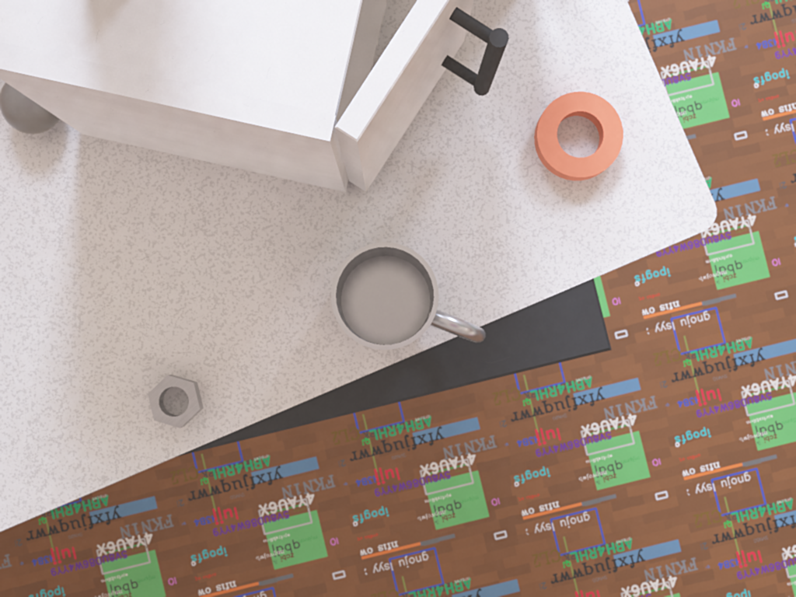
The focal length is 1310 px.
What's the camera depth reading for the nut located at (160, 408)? The depth is 888 millimeters.
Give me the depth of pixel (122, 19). Its depth is about 683 millimeters.
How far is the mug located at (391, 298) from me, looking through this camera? Around 904 millimeters.
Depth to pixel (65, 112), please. The depth is 806 millimeters.
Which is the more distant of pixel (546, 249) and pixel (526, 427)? Pixel (526, 427), by depth.
